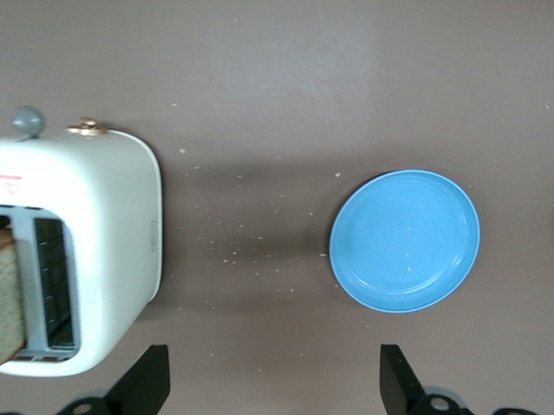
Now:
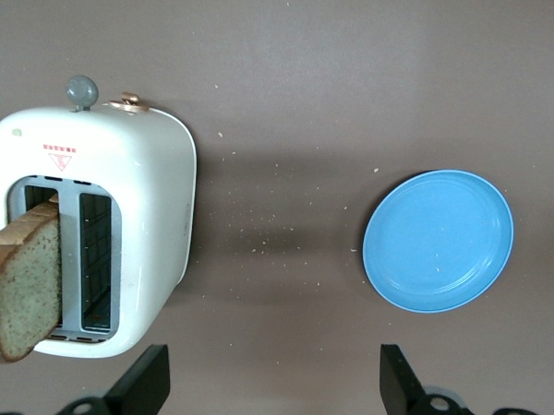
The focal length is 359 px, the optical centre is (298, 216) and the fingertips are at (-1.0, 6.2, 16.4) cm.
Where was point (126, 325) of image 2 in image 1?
[90, 341]
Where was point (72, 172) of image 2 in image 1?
[21, 199]
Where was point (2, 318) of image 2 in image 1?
out of view
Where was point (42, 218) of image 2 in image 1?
out of view
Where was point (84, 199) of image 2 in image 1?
[41, 223]
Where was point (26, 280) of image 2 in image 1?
out of view
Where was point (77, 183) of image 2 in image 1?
[27, 208]
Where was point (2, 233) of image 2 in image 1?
out of view
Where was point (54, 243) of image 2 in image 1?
[12, 268]
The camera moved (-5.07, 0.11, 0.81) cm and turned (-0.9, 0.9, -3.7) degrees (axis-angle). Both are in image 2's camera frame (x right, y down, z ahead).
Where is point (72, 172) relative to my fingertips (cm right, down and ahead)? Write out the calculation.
Match in image 1: (21, 199)
Lens distortion: small
With the camera's turn undone = (21, 199) rotated by (0.9, -0.9, 3.7) degrees = (13, 175)
Disparity in x = 13 - 72 = -59 px
Pixels from centre = 13 - 298 = -285 px
Depth = (focal length * move right - pixels from centre * move ahead) / disparity = (359 * (-5.07) - (-285) * 0.81) / (-59) = (-1820.13 - (-230.85)) / (-59) = -1589.28 / (-59) = 26.9 cm
Right of the camera ~ -17.1 cm
Down from the camera ~ -3.3 cm
Offset = (right, down, depth) - fingertips = (-17.1, -3.3, 26.9) - (-1.0, 6.2, 16.4) = (-16.1, -9.5, 10.5) cm
Would closing now pinch that exact spot? no
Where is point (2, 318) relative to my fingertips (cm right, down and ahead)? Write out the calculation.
Match in image 1: out of view, so can't triangulate
Estimated depth ~ 24.6 cm
Right of the camera ~ -20.5 cm
Down from the camera ~ 7.1 cm
Offset = (right, down, depth) - fingertips = (-20.5, 7.1, 24.6) - (-1.0, 6.2, 16.4) = (-19.5, 0.9, 8.2) cm
Would closing now pinch that exact spot? no
